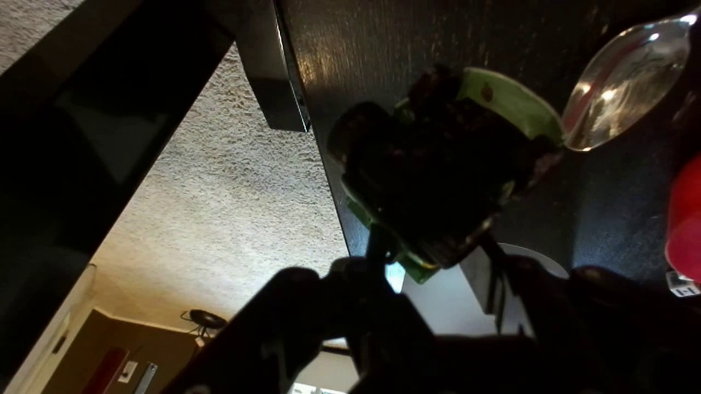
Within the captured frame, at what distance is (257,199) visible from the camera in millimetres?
1394

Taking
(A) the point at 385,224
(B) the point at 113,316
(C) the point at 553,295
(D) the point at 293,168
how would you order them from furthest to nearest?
(B) the point at 113,316 → (D) the point at 293,168 → (A) the point at 385,224 → (C) the point at 553,295

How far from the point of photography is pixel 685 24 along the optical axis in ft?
0.572

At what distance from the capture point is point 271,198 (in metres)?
1.370

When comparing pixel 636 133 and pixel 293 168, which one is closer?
pixel 636 133

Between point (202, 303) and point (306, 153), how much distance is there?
180.6 cm

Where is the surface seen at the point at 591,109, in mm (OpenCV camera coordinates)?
(123, -47, 208)

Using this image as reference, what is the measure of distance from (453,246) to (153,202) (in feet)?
5.422

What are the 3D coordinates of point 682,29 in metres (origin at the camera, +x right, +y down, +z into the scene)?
(0.143, -0.074, 0.175)

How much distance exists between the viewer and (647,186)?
10.30 inches

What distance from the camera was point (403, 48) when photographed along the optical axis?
0.220 metres

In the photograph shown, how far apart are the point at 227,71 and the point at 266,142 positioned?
243 millimetres

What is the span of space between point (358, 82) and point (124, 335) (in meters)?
3.808

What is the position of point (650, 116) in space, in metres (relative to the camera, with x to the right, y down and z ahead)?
(0.162, -0.046, 0.219)

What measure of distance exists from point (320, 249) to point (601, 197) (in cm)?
138.1

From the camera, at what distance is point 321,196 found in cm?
130.3

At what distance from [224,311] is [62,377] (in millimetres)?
1643

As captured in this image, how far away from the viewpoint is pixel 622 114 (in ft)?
0.682

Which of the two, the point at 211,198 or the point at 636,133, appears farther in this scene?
the point at 211,198

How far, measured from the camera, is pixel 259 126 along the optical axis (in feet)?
3.527

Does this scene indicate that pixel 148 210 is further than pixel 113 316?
No

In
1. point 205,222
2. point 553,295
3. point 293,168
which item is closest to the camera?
point 553,295

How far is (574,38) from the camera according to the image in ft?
0.641
